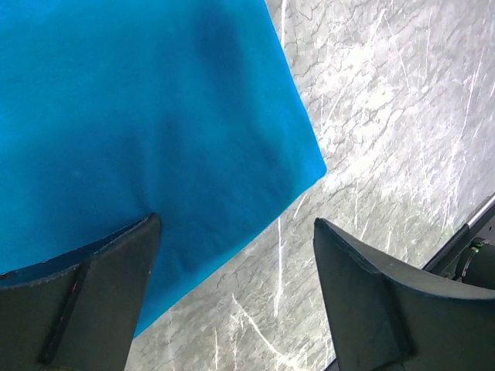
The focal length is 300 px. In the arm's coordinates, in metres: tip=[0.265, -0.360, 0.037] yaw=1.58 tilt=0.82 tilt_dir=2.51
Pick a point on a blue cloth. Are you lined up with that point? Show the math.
Blue cloth: at (143, 107)
Where the gripper would land if lowered straight down: (218, 213)
Offset right in the picture ≈ -0.036 m
Offset up in the picture ≈ 0.054 m
Picture right, in the arm's axes = (cos(yaw), sin(yaw)) = (cos(1.58), sin(1.58)) = (-0.009, 1.000)
Picture up, in the arm's axes = (-sin(yaw), cos(yaw)) = (-1.000, -0.009)
Move = offset right · picture right + offset up · picture up = -0.036 · (-0.009, 1.000) + 0.054 · (-1.000, -0.009) = (-0.054, -0.036) m
New position = tip + move = (0.265, -0.360) + (-0.054, -0.036) = (0.211, -0.396) m
Distance to move = √((-0.054)² + (-0.036)²) = 0.065 m
Lined up (within 0.02 m)? 0.065 ≥ 0.02, so no
